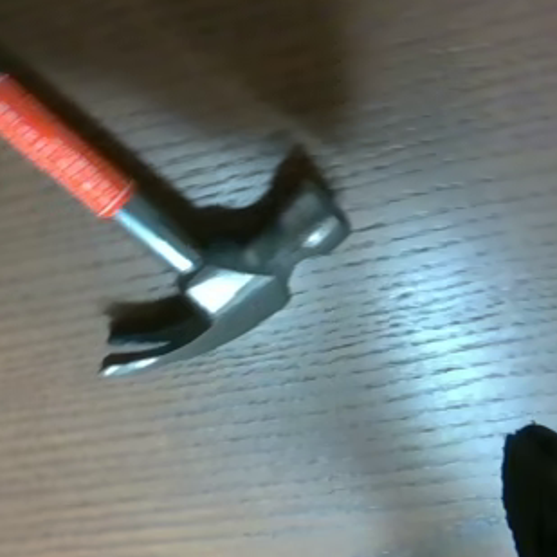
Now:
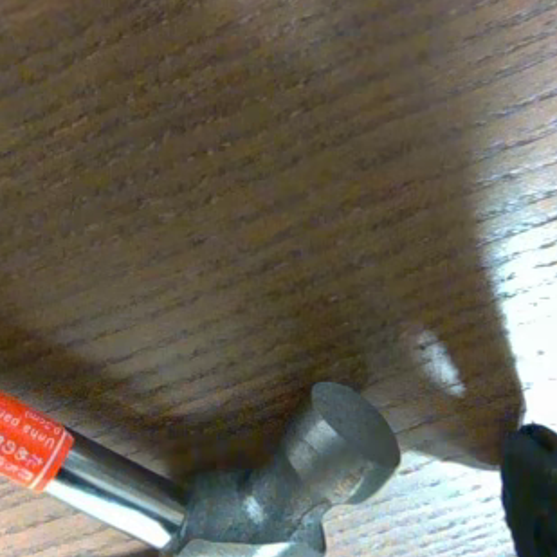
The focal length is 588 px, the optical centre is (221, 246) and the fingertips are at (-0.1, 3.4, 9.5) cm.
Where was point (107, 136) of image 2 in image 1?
out of view
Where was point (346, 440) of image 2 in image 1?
[321, 205]
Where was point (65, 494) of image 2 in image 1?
[125, 222]
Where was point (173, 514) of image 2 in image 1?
[194, 253]
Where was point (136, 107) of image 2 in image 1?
out of view
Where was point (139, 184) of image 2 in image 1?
[212, 17]
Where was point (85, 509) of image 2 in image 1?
[138, 232]
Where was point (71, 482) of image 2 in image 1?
[130, 215]
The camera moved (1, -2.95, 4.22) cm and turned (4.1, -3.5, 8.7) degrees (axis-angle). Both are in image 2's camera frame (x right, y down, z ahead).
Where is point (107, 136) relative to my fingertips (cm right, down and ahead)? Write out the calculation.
Same point in image 1: out of view, so can't triangulate
Depth ~ 7.7 cm
Right of the camera = (x - centre x) * depth / focal length = (107 - 221) * 7.7 / 588 = -1.5 cm
Down from the camera = (y - centre y) * depth / focal length = (136 - 246) * 7.7 / 588 = -1.4 cm
Offset = (right, down, depth) - fingertips = (-1.5, -1.4, 7.7) - (-0.1, 3.4, 9.5) = (-1.4, -4.8, -1.8) cm
If I closed now, would that point be between the fingertips? no
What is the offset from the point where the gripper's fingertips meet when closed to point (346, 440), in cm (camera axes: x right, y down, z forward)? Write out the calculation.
Same point in image 1: (321, 205)
Lens distortion: small
Corrected for the turn = (321, 205) rotated by (-4.1, 3.5, -8.7) degrees = (354, 229)
Shift in y = 229 - 440 = -211 px
Pixels from centre = 229 - 246 = -17 px
Depth = (focal length * move down - pixels from centre * move ahead) / shift = (588 * (-2.95) - (-17) * 4.22) / (-211) = (-1734.6 - (-71.74)) / (-211) = -1662.86 / (-211) = 7.9 cm
Right of the camera = (x - centre x) * depth / focal length = (346 - 221) * 7.9 / 588 = 1.7 cm
Down from the camera = (y - centre y) * depth / focal length = (440 - 246) * 7.9 / 588 = 2.6 cm
Offset = (right, down, depth) - fingertips = (1.7, 2.6, 7.9) - (-0.1, 3.4, 9.5) = (1.8, -0.8, -1.6) cm
If I closed now, would that point be between the fingertips? maybe
